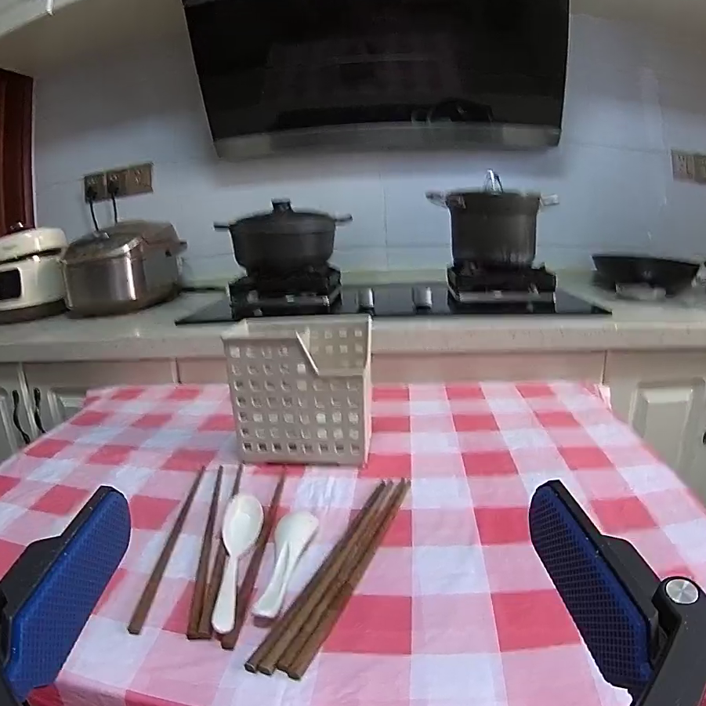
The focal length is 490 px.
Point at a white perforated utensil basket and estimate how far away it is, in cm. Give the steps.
Location: (298, 378)
Edge pixels: (230, 390), (370, 390)
Span in the image = 370 − 230 = 140 px
Real span ≈ 14.6 cm
Distance = focal length × real span ÷ span in the image = 490 × 14.6 ÷ 140 = 51.1 cm
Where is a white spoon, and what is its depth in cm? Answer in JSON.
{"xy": [295, 530], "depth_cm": 37.9}
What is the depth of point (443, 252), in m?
1.279
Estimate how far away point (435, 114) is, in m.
1.070
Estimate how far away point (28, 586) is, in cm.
6.9
